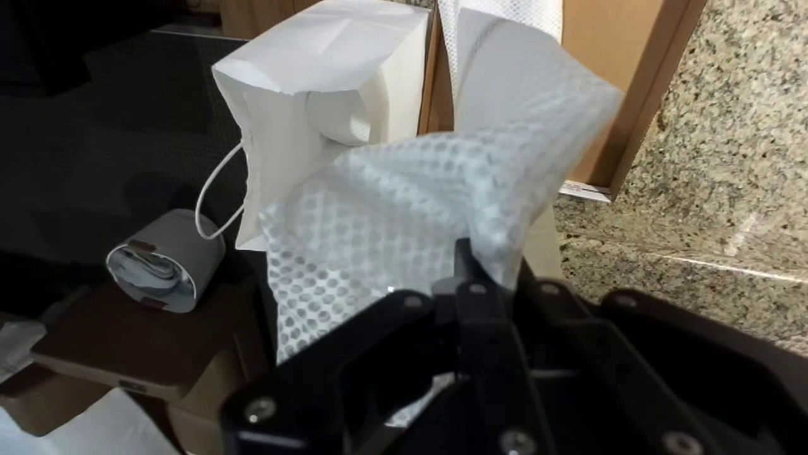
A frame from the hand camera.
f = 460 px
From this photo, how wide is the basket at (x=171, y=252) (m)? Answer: roughly 0.489 m
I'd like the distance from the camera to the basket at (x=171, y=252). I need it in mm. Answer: roughly 1895 mm
